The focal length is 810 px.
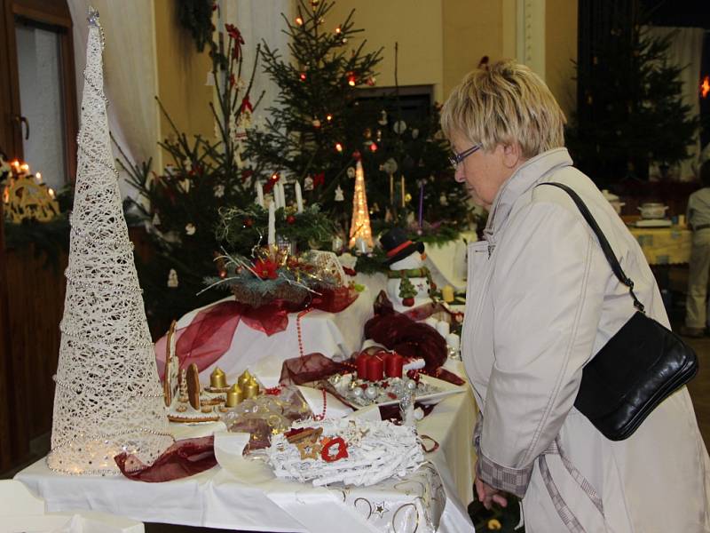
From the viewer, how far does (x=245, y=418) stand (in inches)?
82.9

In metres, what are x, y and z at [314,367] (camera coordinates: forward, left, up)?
(2.51, 0.13, -0.31)

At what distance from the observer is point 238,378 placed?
2.46 metres

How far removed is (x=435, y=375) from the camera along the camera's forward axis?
2.65m

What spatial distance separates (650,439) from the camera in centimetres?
144

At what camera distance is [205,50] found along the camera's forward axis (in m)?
6.37

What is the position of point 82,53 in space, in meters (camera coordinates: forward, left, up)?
(5.07, 1.70, 1.33)

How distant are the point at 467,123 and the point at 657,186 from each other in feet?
27.5

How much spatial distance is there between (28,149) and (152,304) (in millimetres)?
1256

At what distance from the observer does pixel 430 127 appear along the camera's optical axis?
23.2 feet

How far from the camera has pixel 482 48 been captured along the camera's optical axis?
880 centimetres

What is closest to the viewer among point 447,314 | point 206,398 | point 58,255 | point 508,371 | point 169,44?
point 508,371

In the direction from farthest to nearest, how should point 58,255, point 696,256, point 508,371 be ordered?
point 696,256, point 58,255, point 508,371

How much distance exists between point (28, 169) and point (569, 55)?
697 cm

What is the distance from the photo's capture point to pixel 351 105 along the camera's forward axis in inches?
269

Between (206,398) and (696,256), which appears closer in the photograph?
(206,398)

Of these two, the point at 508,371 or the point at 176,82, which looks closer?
the point at 508,371

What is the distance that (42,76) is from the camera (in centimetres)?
507

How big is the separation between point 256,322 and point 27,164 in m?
2.62

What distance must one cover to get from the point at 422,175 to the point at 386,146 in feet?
1.36

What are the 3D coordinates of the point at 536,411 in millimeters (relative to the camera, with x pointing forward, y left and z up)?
(1394, -313, -250)

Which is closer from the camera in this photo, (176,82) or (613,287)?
(613,287)

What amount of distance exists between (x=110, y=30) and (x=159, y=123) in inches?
31.1
